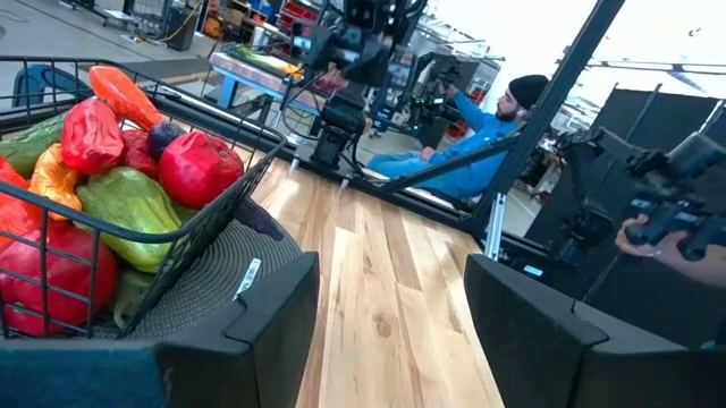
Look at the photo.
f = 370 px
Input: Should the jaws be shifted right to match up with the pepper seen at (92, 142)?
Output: Nope
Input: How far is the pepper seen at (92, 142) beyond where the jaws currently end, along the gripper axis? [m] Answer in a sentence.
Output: Only counting the approach direction, the pepper seen at (92, 142) is forward of the fingertip plane by 0.174 m.
